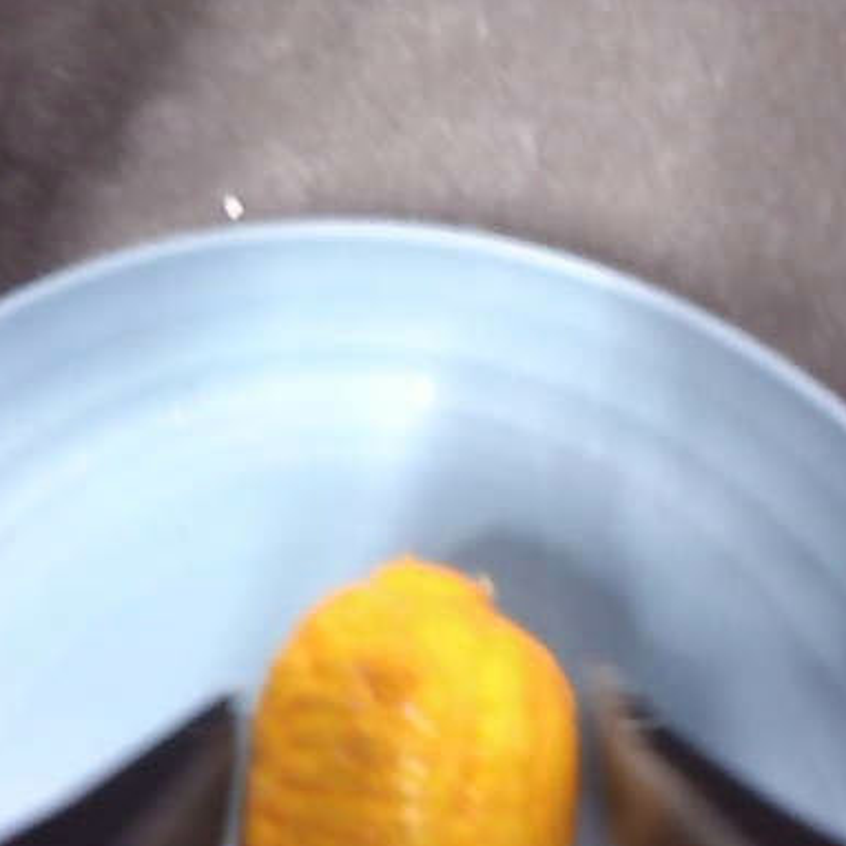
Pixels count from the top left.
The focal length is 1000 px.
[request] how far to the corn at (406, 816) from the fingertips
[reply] 3.2 cm
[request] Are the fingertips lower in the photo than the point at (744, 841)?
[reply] no
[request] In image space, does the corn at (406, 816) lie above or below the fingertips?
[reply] below
